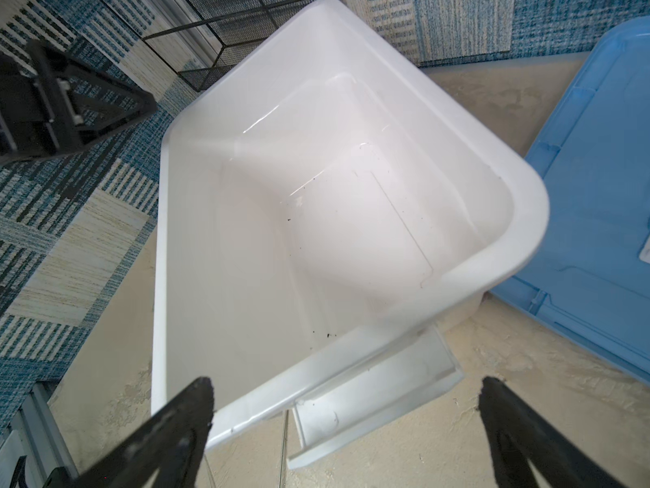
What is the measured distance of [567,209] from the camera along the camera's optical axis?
0.801 ft

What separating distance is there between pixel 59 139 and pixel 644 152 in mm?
481

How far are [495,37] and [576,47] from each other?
98 mm

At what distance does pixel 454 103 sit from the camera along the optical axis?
0.527 feet

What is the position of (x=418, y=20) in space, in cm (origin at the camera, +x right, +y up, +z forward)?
(14.0, 31.1, 39.5)

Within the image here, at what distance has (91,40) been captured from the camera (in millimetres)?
539

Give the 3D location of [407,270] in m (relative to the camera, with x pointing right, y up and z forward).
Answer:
(0.092, -0.027, 0.298)

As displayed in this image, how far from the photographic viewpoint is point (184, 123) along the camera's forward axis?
1.067 ft

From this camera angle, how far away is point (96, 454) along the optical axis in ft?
1.412

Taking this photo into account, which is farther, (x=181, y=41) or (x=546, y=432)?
(x=181, y=41)

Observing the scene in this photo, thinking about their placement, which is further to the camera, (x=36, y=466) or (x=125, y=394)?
(x=36, y=466)

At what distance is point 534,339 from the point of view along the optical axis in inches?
8.88

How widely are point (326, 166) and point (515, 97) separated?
257mm

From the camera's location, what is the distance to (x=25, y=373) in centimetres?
57.8

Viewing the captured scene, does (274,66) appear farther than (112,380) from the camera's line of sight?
No

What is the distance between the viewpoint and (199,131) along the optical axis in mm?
334

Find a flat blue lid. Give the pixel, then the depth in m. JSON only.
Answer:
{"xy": [644, 190], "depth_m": 0.220}

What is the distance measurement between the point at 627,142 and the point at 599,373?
20.5 cm
